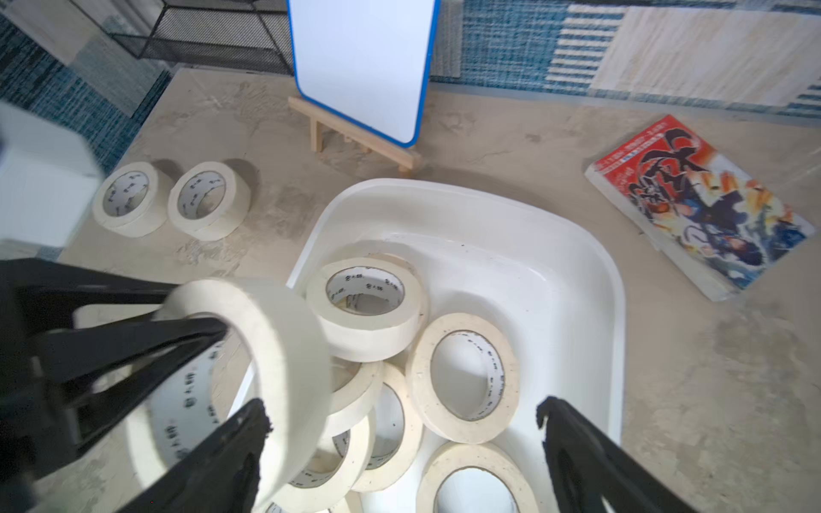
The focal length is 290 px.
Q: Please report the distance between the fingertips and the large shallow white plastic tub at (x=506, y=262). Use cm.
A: 32.3
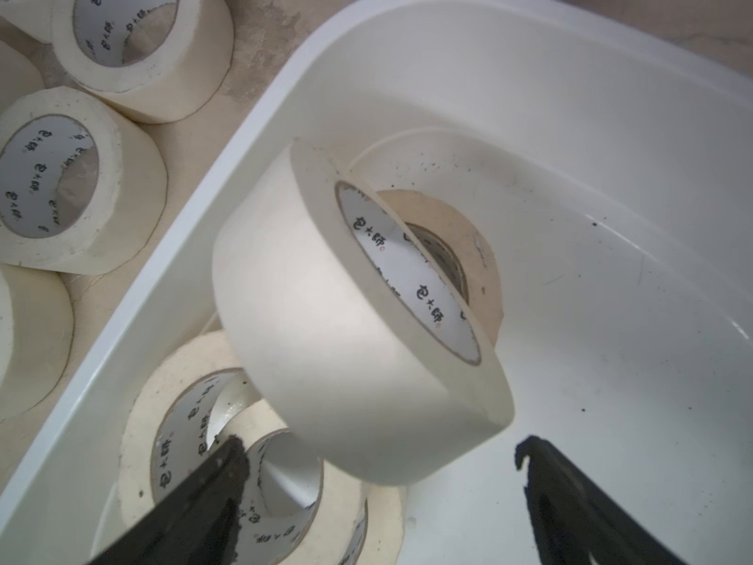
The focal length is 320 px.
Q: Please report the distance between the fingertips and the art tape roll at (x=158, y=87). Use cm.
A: 26.9
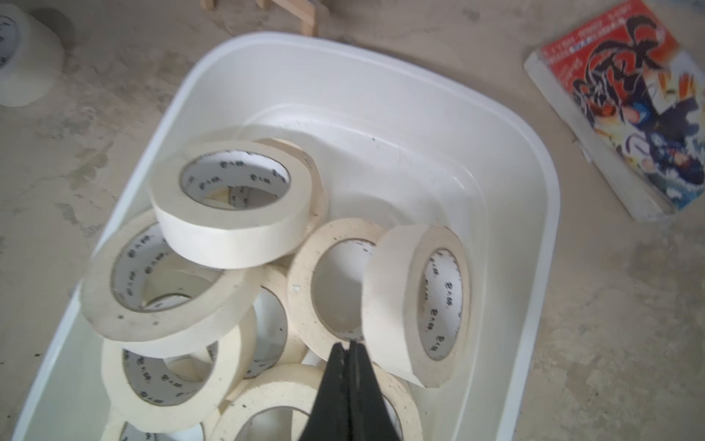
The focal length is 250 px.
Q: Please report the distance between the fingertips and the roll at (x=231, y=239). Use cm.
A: 11.1
